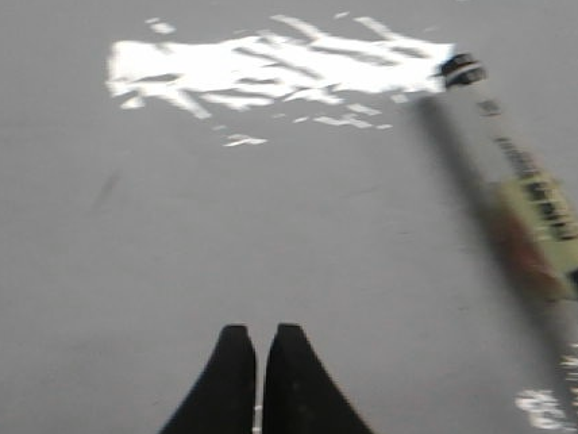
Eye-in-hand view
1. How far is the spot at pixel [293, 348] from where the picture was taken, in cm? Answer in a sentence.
In camera coordinates, the spot at pixel [293, 348] has a depth of 10.3 cm.
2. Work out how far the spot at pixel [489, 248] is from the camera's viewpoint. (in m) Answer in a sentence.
The spot at pixel [489, 248] has a depth from the camera of 0.238 m.
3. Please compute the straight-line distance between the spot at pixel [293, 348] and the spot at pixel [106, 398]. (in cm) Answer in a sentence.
The distance of the spot at pixel [293, 348] from the spot at pixel [106, 398] is about 11.8 cm.
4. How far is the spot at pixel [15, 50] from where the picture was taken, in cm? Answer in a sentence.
The spot at pixel [15, 50] lies at roughly 21.6 cm from the camera.
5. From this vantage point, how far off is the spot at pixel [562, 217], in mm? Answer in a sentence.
The camera is separated from the spot at pixel [562, 217] by 221 mm.
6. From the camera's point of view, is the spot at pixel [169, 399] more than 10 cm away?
yes
